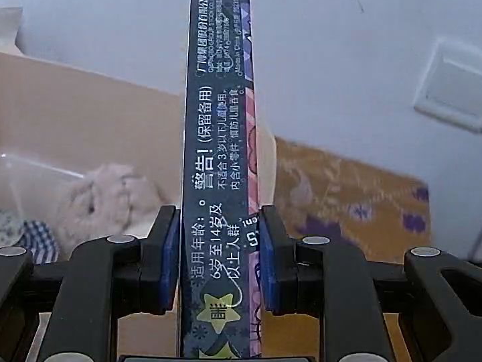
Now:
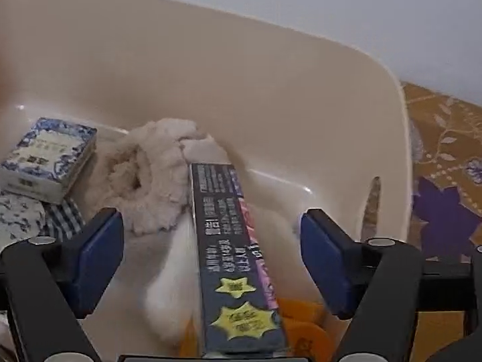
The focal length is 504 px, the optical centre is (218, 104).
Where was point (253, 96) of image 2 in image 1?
[176, 150]
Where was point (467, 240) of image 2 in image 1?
hidden
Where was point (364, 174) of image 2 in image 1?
hidden
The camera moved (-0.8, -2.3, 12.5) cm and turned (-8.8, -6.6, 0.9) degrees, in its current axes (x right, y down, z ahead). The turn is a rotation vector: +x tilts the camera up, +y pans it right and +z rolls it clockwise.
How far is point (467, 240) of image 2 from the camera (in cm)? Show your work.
In image 1: hidden, so can't triangulate
Depth by eye ≈ 31.8 cm
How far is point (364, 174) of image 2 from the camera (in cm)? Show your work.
In image 1: hidden, so can't triangulate
Depth by eye ≈ 27.1 cm
